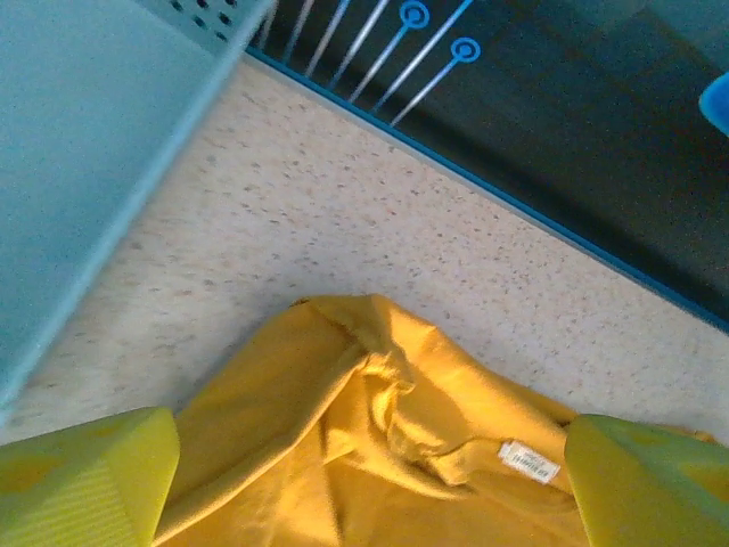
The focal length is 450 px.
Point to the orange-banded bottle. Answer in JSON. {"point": null}
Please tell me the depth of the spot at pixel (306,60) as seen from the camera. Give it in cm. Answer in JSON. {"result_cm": 30.6}
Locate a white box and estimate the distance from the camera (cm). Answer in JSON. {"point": null, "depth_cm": null}
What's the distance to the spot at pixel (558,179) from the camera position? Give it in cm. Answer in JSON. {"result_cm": 35.0}
